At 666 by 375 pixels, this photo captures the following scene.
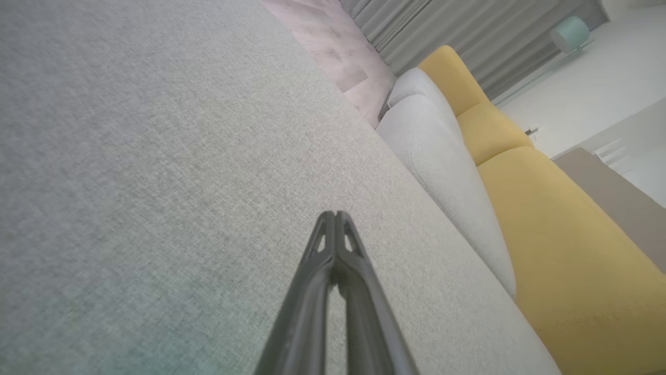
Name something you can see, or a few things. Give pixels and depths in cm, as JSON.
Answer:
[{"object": "sofa", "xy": [562, 250], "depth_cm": 78.7}]

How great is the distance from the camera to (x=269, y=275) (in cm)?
13.9

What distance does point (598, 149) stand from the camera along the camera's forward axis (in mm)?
1492

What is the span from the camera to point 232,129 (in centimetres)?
17.1

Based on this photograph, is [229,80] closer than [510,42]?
Yes

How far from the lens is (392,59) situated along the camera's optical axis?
325.1 centimetres

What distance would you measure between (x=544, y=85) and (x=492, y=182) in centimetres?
200.8

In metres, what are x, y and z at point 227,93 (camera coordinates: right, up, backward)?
(-0.078, 0.077, -0.185)

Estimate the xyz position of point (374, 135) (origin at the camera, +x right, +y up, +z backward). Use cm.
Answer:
(6.1, 9.3, -37.5)

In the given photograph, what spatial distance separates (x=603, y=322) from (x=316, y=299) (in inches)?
36.62

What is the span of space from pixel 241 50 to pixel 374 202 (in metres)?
0.188

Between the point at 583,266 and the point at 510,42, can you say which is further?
the point at 510,42

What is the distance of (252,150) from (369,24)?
3690 millimetres

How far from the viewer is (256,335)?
0.121 m

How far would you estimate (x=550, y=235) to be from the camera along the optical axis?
86.2 centimetres

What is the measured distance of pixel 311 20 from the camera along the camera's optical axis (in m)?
1.819

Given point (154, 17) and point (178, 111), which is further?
point (154, 17)

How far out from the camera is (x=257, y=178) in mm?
165
